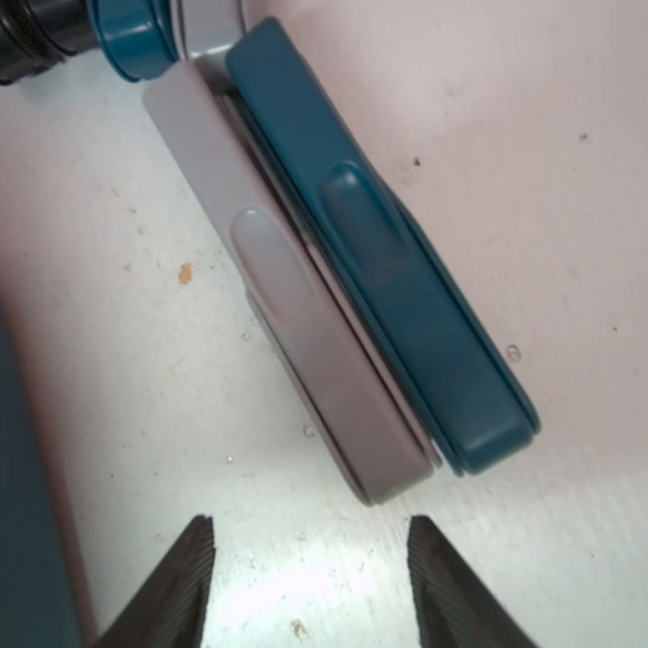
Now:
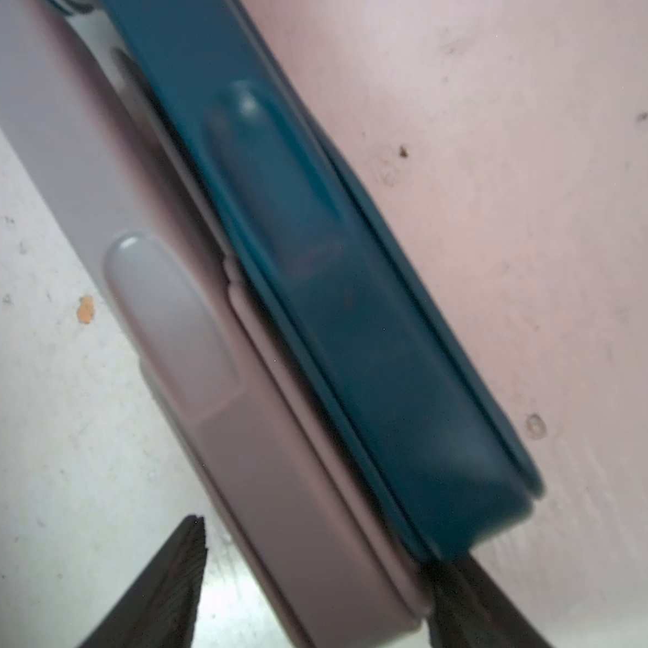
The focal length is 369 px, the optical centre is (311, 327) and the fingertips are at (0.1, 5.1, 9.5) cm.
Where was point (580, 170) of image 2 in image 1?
[541, 173]
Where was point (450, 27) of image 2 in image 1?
[450, 78]
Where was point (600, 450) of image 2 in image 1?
[560, 370]
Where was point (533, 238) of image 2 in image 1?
[509, 220]
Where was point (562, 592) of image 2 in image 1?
[537, 478]
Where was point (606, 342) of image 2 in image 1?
[563, 293]
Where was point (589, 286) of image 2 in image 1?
[549, 253]
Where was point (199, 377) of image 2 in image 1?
[289, 298]
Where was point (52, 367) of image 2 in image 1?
[159, 316]
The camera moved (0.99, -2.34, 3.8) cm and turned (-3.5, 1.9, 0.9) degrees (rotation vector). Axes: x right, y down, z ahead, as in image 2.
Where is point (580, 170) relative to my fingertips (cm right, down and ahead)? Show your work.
In image 1: (541, 173)
Lens distortion: small
Without the rotation = (541, 173) rotated by (3.5, -1.9, -0.9) degrees = (528, 146)
Shift in x = 528 - 580 = -52 px
Pixels from centre = 528 - 311 = 217 px
Depth = (focal length · move right - pixels from centre · move ahead) / shift = (369 · 0.99 - 217 · 3.8) / (-52) = (365.31 - 824.6) / (-52) = -459.29 / (-52) = 8.8 cm
Right of the camera ≈ 6.5 cm
Down from the camera ≈ -3.5 cm
From the fingertips = (right, down, depth) - fingertips = (6.5, -3.5, 8.8) - (0.1, 5.1, 9.5) = (6.4, -8.6, -0.7) cm
Is that point where the fingertips would close? no
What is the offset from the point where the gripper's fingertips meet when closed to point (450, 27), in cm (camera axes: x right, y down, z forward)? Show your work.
In image 1: (450, 78)
Lens distortion: small, but non-square pixels can throw off triangulation
Depth by eye ≈ 9.1 cm
Right of the camera ≈ 3.5 cm
Down from the camera ≈ -6.9 cm
From the fingertips = (right, down, depth) - fingertips = (3.5, -6.9, 9.1) - (0.1, 5.1, 9.5) = (3.4, -12.0, -0.4) cm
Is that point where the fingertips would close? no
